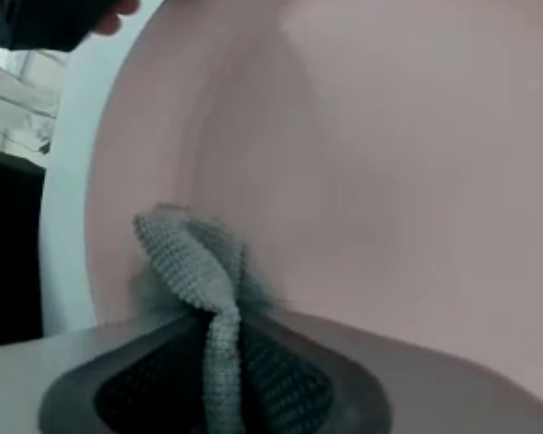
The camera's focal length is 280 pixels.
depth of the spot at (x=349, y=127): 109 mm
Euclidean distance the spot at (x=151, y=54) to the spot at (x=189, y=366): 138 mm
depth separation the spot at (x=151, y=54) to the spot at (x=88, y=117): 59 mm
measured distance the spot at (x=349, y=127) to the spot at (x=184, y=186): 83 mm
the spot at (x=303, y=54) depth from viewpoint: 114 mm
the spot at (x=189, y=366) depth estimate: 93 mm
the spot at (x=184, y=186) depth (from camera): 136 mm
